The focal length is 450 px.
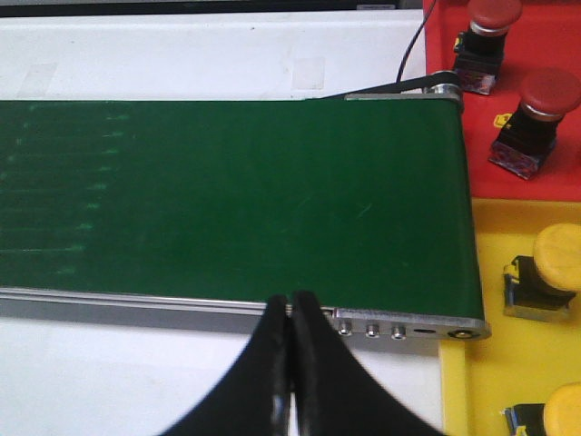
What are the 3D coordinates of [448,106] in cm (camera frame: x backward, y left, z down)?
(-30.0, -10.8, -6.7)

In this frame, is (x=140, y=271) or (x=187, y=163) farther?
(x=187, y=163)

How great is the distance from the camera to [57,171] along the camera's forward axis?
310mm

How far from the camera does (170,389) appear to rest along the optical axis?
300 millimetres

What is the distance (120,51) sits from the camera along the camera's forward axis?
18.62 inches

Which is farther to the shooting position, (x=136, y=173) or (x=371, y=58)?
(x=371, y=58)

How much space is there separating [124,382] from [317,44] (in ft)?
1.127

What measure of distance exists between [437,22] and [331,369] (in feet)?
1.288

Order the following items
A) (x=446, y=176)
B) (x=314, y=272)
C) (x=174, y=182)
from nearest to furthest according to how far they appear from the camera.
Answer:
(x=314, y=272) < (x=446, y=176) < (x=174, y=182)

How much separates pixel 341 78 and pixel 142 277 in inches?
10.32

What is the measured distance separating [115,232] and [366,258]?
0.155 metres

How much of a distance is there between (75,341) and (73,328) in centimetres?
1.0

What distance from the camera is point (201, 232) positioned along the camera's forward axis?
0.274 m

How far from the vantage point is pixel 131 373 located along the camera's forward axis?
30.8cm

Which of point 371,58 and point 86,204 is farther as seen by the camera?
point 371,58

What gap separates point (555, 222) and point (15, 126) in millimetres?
393

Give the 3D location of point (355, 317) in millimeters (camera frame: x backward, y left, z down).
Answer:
(-237, -36, 58)

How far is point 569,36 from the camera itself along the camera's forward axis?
411mm

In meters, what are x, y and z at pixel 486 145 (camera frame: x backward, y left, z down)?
(-0.362, -0.160, -0.050)

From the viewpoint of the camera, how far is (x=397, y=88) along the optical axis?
0.319m

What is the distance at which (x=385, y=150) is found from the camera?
11.35 inches

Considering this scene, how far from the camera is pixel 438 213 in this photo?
0.263 metres

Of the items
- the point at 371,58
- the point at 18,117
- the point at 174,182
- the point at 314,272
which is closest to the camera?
the point at 314,272
